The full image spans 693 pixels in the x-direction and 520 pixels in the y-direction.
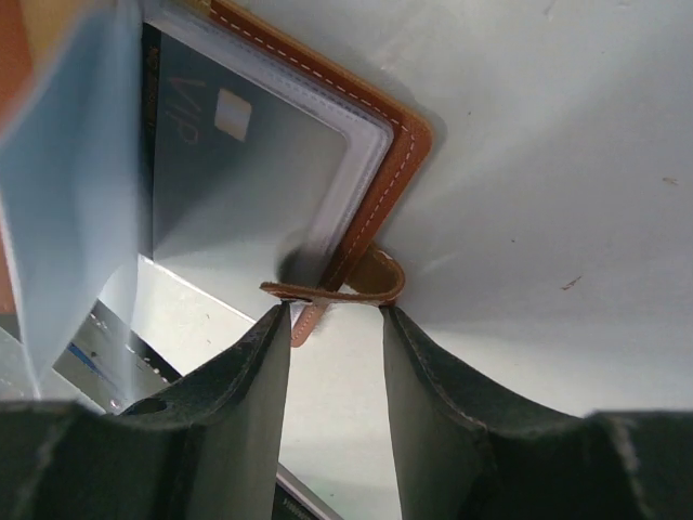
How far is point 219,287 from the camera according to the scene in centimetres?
17.0

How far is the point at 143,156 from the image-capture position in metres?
0.127

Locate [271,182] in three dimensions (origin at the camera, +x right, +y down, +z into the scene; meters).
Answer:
(-0.019, -0.019, 0.116)

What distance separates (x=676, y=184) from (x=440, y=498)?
75mm

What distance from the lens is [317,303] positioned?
5.91 inches

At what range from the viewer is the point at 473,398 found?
7.8cm

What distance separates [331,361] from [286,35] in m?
0.121

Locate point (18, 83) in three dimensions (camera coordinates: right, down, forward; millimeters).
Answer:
(-63, -34, 88)

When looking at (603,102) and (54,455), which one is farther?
(603,102)

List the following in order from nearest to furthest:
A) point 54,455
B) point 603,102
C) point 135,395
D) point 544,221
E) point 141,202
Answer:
point 54,455, point 603,102, point 544,221, point 141,202, point 135,395

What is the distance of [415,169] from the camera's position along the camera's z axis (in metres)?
0.107

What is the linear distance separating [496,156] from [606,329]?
0.186ft

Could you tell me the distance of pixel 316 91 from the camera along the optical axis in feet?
0.318

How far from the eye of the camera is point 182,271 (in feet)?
0.534

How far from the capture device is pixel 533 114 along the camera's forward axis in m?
0.093

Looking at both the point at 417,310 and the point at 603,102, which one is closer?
the point at 603,102

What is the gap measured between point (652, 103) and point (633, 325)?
0.058 metres

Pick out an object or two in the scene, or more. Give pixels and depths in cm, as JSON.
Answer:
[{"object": "VIP card", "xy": [246, 183], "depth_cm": 11.9}]
